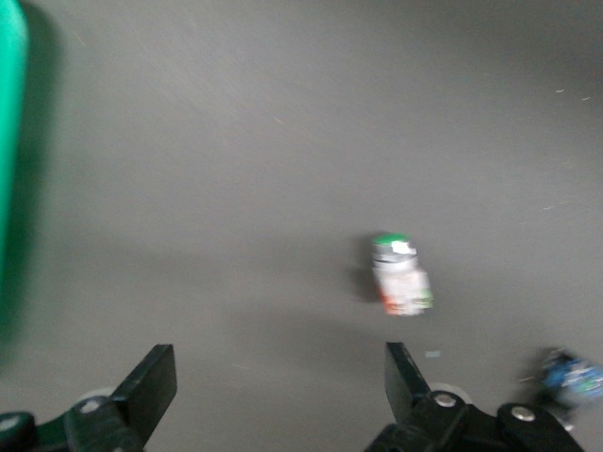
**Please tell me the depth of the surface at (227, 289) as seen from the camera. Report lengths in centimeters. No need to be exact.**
32 cm

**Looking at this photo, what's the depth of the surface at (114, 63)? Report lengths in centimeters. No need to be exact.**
29 cm

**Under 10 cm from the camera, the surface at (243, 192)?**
No

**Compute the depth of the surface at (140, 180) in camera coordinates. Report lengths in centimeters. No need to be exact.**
31 cm

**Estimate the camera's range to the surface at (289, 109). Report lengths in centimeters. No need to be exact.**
30 cm

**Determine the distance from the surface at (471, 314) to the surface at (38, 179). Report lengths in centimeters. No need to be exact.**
39 cm

